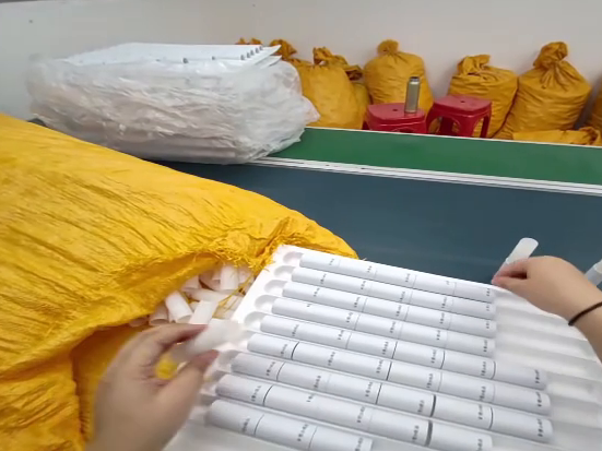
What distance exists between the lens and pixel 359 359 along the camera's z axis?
0.35m

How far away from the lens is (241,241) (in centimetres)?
47.4

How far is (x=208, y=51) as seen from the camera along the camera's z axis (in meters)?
0.86

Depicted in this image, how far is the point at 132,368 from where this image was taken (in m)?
0.27

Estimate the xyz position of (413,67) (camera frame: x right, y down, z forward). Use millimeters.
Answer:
(663, -1228, 1979)

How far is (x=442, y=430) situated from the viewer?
0.28 meters

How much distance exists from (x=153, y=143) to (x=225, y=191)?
12.51 inches

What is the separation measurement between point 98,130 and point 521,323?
2.995ft

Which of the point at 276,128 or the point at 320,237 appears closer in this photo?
the point at 320,237

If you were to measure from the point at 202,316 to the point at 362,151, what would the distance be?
70.9 centimetres

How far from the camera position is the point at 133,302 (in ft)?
1.51

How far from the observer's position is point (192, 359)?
30.8 cm

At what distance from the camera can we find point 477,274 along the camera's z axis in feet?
1.41

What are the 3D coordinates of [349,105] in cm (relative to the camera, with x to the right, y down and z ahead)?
(28.3, -90.9, 199.0)

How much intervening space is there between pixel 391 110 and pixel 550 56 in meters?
1.05

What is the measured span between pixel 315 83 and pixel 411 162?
121.7 centimetres

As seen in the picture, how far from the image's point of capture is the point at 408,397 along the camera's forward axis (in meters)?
0.31

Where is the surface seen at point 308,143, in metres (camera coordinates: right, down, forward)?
(0.027, -0.301, 0.979)

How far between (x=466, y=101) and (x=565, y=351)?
6.554 ft
